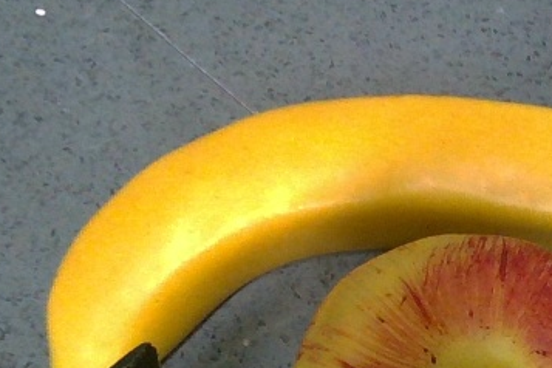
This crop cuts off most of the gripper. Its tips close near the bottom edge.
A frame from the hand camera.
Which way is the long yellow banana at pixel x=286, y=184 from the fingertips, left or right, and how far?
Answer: left 0.025 metres
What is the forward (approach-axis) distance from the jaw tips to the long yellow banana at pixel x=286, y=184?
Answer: roughly 0.060 metres
